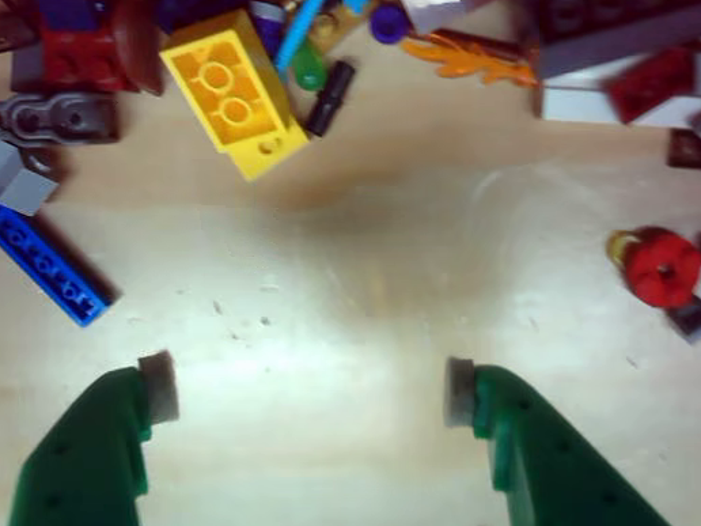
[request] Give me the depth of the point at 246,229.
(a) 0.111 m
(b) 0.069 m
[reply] (a)
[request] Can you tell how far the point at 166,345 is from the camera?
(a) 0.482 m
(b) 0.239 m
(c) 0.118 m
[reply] (c)
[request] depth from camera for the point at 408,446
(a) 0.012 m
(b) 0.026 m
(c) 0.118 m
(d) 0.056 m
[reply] (c)
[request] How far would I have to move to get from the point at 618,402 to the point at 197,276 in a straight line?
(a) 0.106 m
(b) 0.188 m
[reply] (a)
